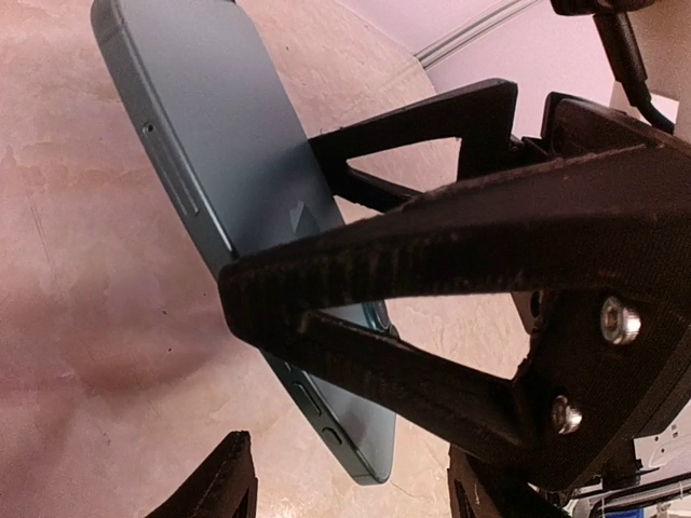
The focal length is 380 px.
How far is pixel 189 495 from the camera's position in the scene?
62mm

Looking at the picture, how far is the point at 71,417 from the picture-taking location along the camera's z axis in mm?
100

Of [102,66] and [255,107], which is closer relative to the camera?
[255,107]

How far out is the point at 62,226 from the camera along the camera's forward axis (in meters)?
0.120

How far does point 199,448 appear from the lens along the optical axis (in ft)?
0.433

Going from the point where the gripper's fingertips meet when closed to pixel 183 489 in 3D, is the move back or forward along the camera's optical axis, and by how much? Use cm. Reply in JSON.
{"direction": "back", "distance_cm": 3.1}

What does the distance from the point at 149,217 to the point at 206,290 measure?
42mm

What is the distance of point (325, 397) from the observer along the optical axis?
84mm

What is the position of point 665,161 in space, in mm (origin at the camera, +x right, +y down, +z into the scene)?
(46, -14, 40)

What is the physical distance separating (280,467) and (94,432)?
0.085 meters

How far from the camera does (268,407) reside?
0.165 m

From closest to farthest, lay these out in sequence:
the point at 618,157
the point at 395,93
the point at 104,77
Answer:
the point at 618,157, the point at 104,77, the point at 395,93

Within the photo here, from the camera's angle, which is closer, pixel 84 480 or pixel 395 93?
pixel 84 480

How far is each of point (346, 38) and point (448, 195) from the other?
17.90 inches

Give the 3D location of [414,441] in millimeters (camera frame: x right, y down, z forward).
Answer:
(45, 123, 234)

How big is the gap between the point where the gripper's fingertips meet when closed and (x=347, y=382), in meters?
0.042

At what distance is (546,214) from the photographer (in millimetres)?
41

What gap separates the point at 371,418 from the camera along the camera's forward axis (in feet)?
0.348

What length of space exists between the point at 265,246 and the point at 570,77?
735 millimetres

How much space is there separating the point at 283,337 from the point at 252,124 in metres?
0.052

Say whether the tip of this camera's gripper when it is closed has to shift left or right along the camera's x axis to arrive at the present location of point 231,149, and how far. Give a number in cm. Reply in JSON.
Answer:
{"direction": "left", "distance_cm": 2.4}

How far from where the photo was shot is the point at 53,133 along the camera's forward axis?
125 millimetres

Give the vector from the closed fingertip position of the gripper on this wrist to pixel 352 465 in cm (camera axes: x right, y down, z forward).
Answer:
(0.0, 0.6, 0.0)

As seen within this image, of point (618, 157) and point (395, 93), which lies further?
point (395, 93)

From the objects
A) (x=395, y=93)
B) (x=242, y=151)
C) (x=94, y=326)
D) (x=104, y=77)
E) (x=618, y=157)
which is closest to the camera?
(x=618, y=157)

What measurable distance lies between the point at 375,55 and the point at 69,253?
0.474m

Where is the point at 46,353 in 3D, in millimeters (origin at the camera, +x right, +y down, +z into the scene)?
(-104, 33, 101)
